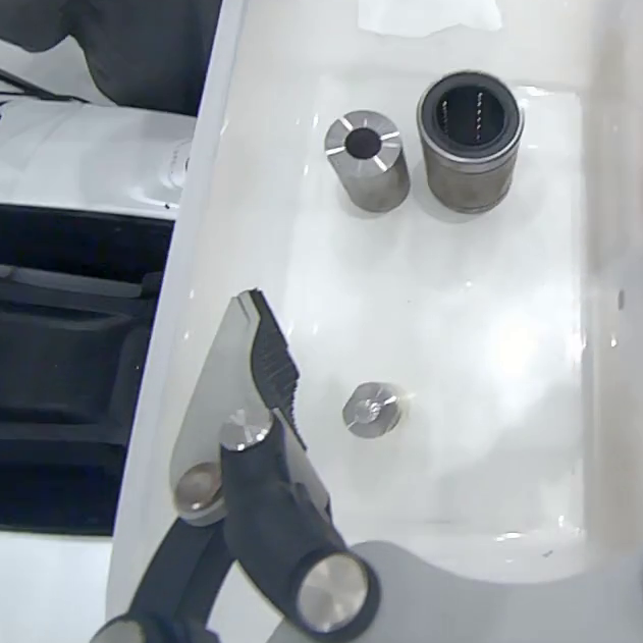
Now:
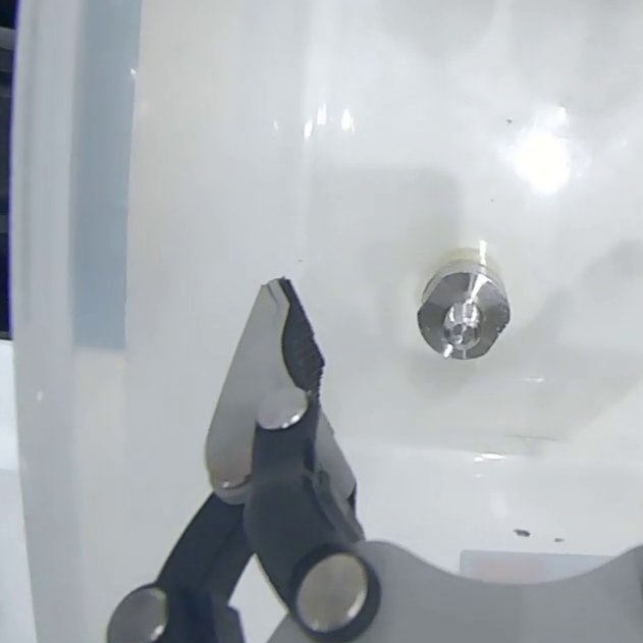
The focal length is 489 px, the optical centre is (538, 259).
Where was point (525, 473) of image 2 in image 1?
[429, 553]
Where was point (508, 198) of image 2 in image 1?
[408, 347]
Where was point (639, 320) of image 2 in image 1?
[503, 422]
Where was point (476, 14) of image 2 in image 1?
[385, 244]
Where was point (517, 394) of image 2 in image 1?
[419, 487]
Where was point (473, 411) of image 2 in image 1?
[387, 502]
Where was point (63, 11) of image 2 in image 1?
[186, 258]
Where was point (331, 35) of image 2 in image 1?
[300, 262]
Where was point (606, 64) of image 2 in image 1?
[464, 263]
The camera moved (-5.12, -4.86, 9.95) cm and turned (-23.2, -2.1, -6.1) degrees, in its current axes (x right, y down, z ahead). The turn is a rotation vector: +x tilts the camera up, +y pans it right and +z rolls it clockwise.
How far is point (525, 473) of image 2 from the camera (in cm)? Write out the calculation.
Match in image 1: (429, 553)
Lens distortion: small
Without the rotation = (429, 553) rotated by (23.2, 2.1, 6.1) degrees = (444, 315)
Parallax in y = 315 − 473 = -158 px
Pixels from centre = 315 − 259 = 56 px
Depth = (focal length × move down − pixels from centre × move ahead) ÷ parallax = (489 × (-4.86) − 56 × 9.95) ÷ (-158) = (-2376.54 − 557.2) ÷ (-158) = -2933.74 ÷ (-158) = 18.6 cm
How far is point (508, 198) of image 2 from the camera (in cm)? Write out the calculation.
Match in image 1: (408, 347)
Lens distortion: small
Without the rotation = (408, 347) rotated by (23.2, 2.1, 6.1) degrees = (427, 133)
Parallax in x = 427 − 508 = -81 px
Pixels from centre = 427 − 538 = -111 px
Depth = (focal length × move right − pixels from centre × move ahead) ÷ parallax = (489 × (-5.12) − (-111) × 9.95) ÷ (-81) = (-2503.68 − (-1104.45)) ÷ (-81) = -1399.23 ÷ (-81) = 17.3 cm
